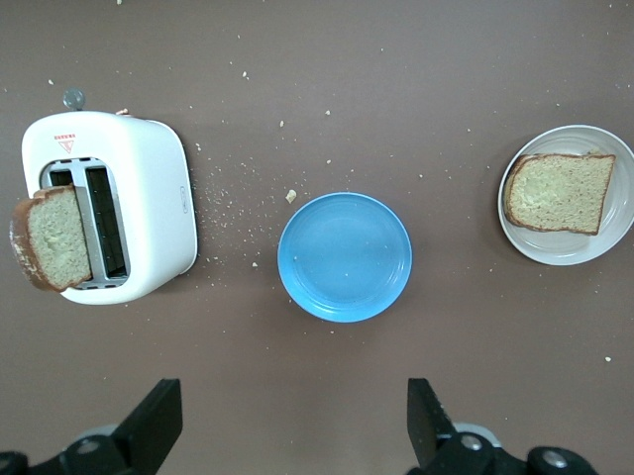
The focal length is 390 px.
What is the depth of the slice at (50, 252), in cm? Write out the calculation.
Actual size ~ 10.5 cm
Opposite edges: (38, 191), (58, 291)
Apparent size = sqrt((58 - 38)**2 + (291 - 191)**2) = 102 px
Distance from the camera = focal length * actual size / apparent size = 390 * 10.5 / 102 = 40.1 cm
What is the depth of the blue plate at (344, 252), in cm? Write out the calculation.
Actual size ~ 19.7 cm
Opposite edges: (298, 210), (390, 303)
Apparent size = sqrt((390 - 298)**2 + (303 - 210)**2) = 131 px
Distance from the camera = focal length * actual size / apparent size = 390 * 19.7 / 131 = 58.6 cm
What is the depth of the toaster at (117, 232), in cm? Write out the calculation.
Actual size ~ 21.4 cm
Opposite edges: (95, 111), (129, 299)
Apparent size = sqrt((129 - 95)**2 + (299 - 111)**2) = 191 px
Distance from the camera = focal length * actual size / apparent size = 390 * 21.4 / 191 = 43.7 cm
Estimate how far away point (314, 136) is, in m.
0.560
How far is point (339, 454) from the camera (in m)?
0.661
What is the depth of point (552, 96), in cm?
53.5
